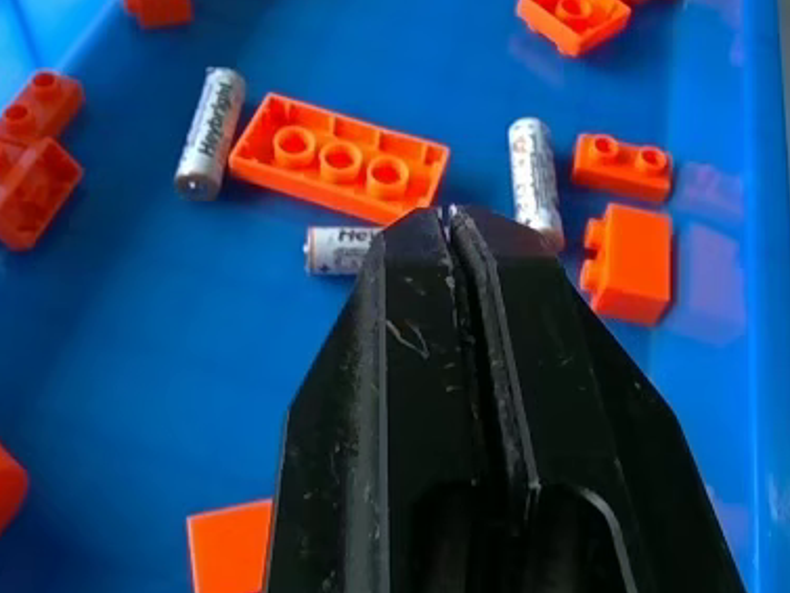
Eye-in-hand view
From the camera's view, which side of the battery at <210, 137> should I push, right or left, to slide it toward the orange brick at <629, 273>?
(A) right
(B) left
Answer: (B) left
Would the orange brick at <629, 273> be right of centre in a horizontally flipped copy of this image?
(A) yes
(B) no
Answer: (B) no
If arms enter from the left and right edges of the photo and the nearer arm always does the grasp, should the left arm take the battery at <210, 137>?
(A) no
(B) yes
Answer: (B) yes
